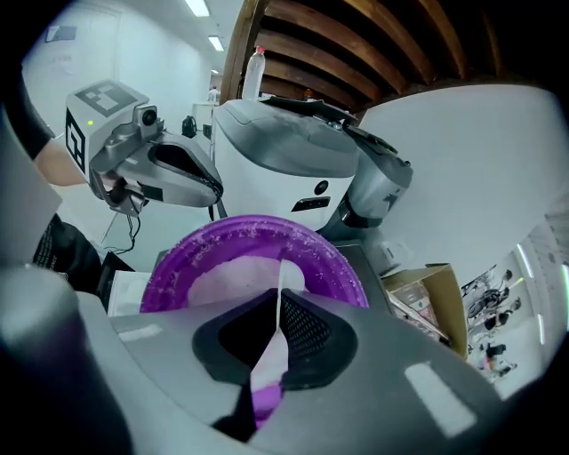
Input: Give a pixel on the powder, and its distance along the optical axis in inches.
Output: (x=227, y=280), 5.6 inches
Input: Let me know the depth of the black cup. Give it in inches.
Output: This image doesn't seem to have a black cup in it.
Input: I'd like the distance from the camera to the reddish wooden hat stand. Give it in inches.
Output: I can't see the reddish wooden hat stand here.
